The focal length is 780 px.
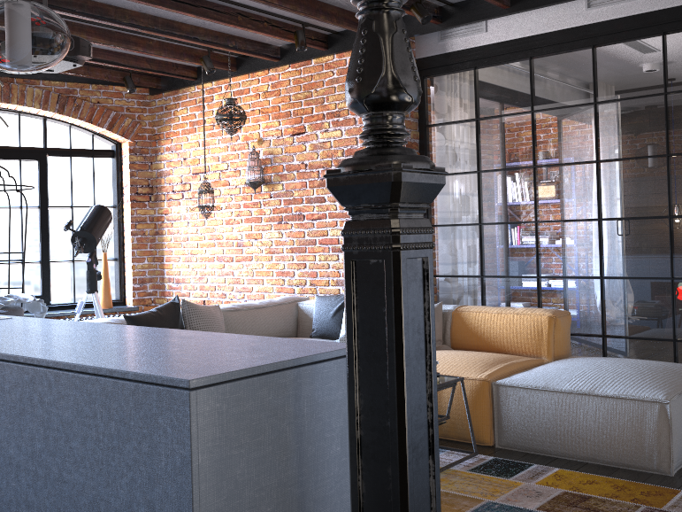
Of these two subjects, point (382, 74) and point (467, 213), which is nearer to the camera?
point (382, 74)

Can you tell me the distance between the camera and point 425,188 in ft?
5.48

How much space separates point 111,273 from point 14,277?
16.7 ft

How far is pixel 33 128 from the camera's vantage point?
4205cm

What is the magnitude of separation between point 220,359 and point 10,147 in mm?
6052

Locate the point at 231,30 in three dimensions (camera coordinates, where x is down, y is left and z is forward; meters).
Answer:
(-1.72, 0.84, 5.90)

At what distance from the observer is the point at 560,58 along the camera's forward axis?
5254mm

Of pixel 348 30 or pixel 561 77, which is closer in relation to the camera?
pixel 561 77

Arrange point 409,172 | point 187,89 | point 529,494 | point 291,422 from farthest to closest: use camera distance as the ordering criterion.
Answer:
point 187,89
point 529,494
point 291,422
point 409,172

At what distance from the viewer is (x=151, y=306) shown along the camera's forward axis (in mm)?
7607

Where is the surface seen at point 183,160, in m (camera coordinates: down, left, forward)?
(-0.90, 1.49, 7.32)

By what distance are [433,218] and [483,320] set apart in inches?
43.7

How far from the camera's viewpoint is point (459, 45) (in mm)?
5672

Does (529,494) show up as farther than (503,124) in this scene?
No

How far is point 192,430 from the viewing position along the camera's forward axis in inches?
63.3

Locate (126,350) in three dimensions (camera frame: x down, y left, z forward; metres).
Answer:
(0.25, 0.57, 2.07)

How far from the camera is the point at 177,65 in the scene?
6.91 meters

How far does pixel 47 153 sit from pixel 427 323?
6.41 meters

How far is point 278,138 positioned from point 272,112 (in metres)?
0.23

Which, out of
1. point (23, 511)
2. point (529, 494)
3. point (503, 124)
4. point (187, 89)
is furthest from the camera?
point (187, 89)

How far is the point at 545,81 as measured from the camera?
5.33 metres

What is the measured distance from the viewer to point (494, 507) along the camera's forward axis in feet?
10.7

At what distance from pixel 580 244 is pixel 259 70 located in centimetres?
305
